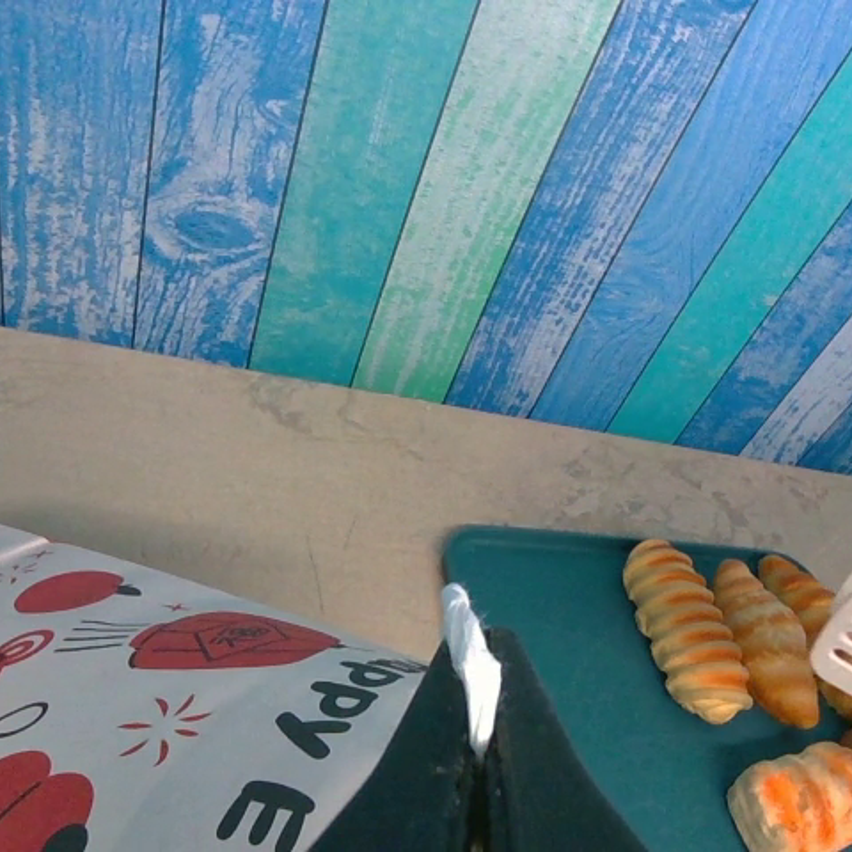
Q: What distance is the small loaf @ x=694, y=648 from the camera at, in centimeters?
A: 49.5
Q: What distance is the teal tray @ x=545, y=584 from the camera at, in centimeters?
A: 53.9
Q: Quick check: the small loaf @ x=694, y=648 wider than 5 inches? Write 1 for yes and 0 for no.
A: 0
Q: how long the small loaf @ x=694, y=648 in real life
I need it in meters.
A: 0.145
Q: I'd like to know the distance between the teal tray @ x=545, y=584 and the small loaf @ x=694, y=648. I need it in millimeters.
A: 118
